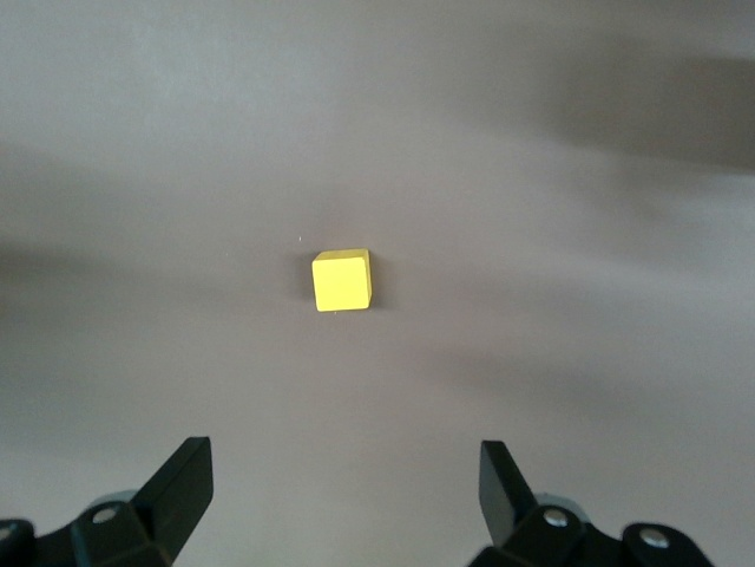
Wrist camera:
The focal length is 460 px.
To line the gripper up with the block, it needs to move 2.3 cm left.
Depth-wise, along the approach, the block lies in front of the fingers by 26.6 cm.
In the wrist camera image, the vertical offset of the block from the gripper's pointing line is 3.4 cm up.
